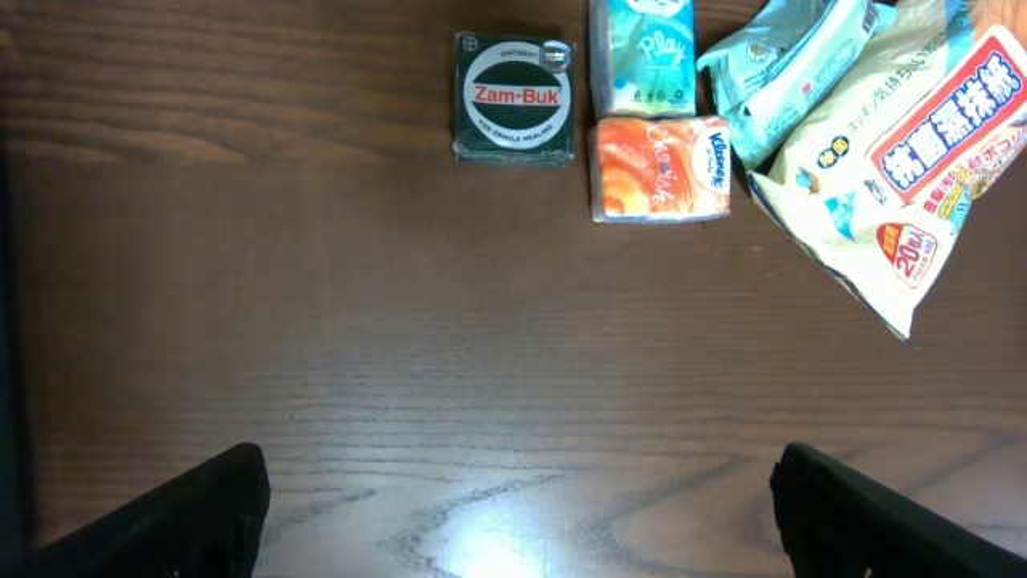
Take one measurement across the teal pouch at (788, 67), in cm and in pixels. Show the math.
Actual size ≈ 5.7 cm
Opposite edges: (745, 28), (823, 98)
Size in pixels = √((823 − 745)² + (98 − 28)²) = 105 px
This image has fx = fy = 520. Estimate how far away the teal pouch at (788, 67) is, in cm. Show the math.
Depth = focal length × actual size / size in pixels = 520 × 5.7 / 105 = 28.2 cm
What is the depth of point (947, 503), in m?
0.337
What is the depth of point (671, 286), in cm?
30.9
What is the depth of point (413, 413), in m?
0.292
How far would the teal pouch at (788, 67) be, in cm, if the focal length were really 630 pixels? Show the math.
Depth = focal length × actual size / size in pixels = 630 × 5.7 / 105 = 34.2 cm
